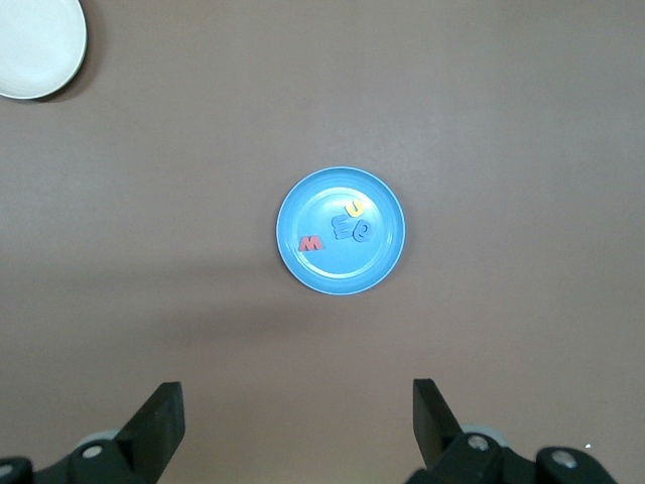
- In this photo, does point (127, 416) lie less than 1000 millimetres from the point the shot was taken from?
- Yes.
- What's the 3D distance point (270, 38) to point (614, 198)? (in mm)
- 596 millimetres.
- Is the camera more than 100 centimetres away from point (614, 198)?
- No.
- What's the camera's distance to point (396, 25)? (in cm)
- 58.9 centimetres.
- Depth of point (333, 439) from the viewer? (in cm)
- 65.7 centimetres.
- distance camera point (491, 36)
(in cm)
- 59.1 centimetres.
